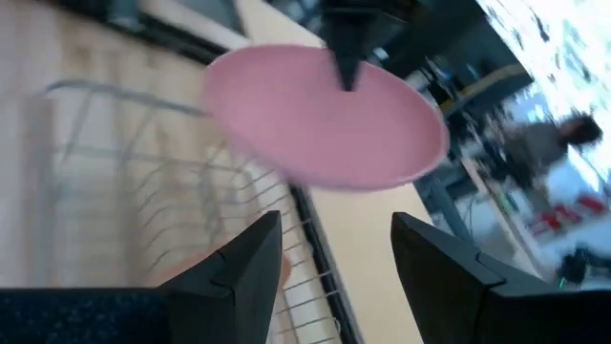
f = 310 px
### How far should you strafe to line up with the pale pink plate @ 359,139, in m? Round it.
0.03 m to the right.

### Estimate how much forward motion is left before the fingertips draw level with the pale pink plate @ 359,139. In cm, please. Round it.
15 cm.

